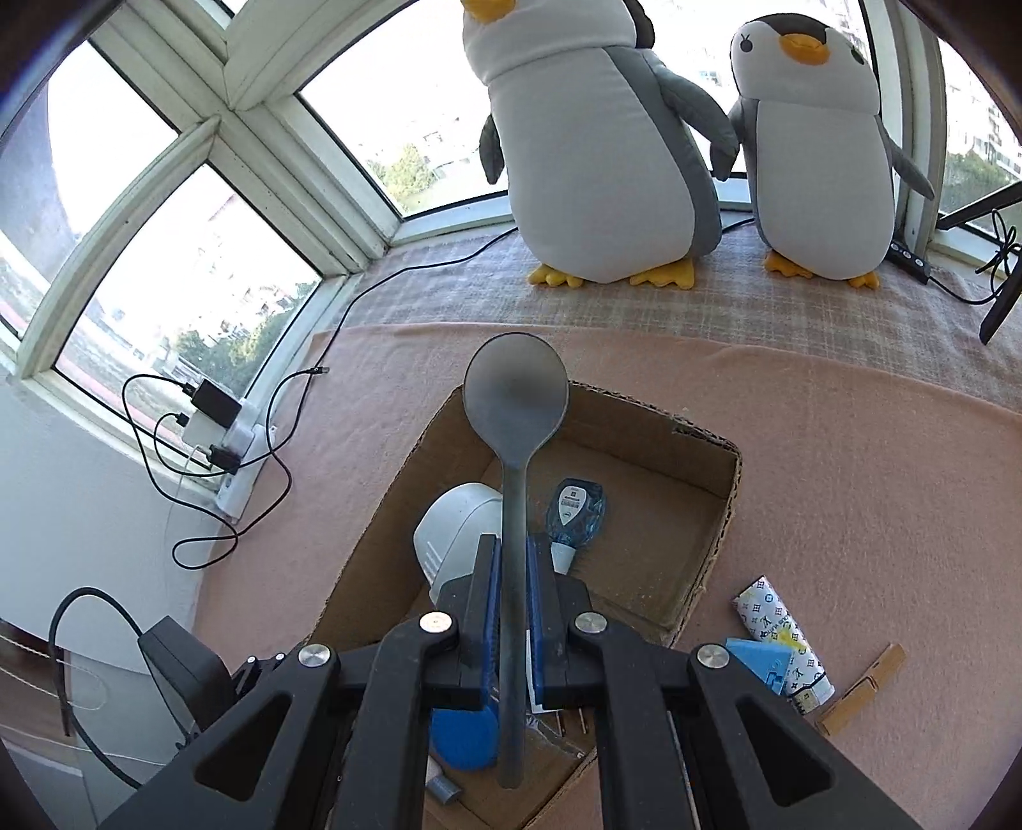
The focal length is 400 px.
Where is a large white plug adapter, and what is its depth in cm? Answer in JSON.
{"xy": [453, 530], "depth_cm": 19.2}
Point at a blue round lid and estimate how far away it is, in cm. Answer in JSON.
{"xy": [463, 735], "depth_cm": 17.6}
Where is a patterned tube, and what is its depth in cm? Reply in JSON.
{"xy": [782, 639], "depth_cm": 14.3}
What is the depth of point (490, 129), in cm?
25.6
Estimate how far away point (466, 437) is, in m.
0.25
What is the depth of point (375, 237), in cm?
52.4
